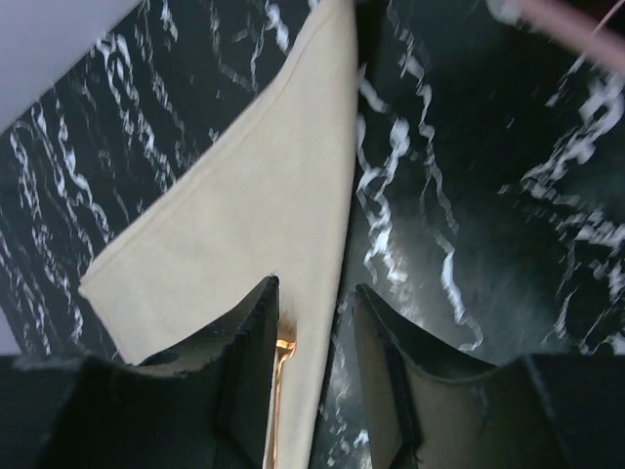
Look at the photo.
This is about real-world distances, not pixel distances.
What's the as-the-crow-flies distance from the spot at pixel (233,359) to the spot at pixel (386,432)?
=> Roughly 3.4 cm in a straight line.
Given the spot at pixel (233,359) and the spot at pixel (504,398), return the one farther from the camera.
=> It's the spot at pixel (233,359).
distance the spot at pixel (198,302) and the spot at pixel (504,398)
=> roughly 37.9 cm
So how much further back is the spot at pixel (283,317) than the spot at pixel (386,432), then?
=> Roughly 25.4 cm.
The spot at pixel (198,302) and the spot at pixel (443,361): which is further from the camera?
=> The farther one is the spot at pixel (198,302).
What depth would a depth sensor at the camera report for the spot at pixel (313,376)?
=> Roughly 33.0 cm.
